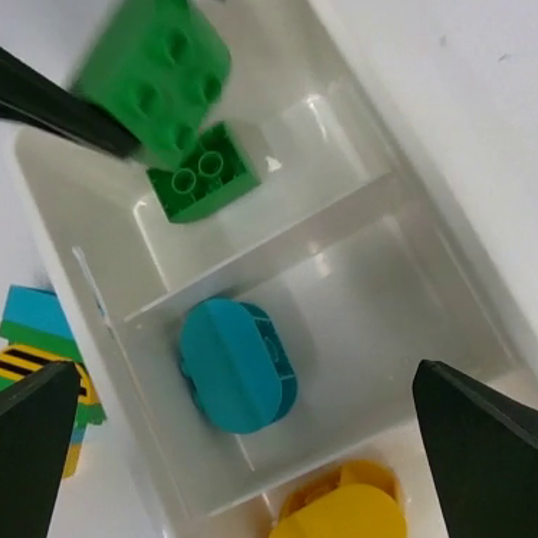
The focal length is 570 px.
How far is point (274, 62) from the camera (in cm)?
26.1
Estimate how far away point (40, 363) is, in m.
0.29
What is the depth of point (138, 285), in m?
0.27
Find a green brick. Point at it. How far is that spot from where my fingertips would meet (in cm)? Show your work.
Where the fingertips would meet: pixel (244, 377), depth ≈ 14.9 cm
Green brick: pixel (156, 68), depth ≈ 14.4 cm
Forward = object depth − fingertip depth = 14.4 − 14.9 = -0.5 cm
Right of the fingertips ≈ -2.3 cm
Down from the fingertips ≈ -7.9 cm
Total distance = √(forward² + right² + down²) = √((-0.5)² + (-2.3)² + (-7.9)²) = 8.2 cm
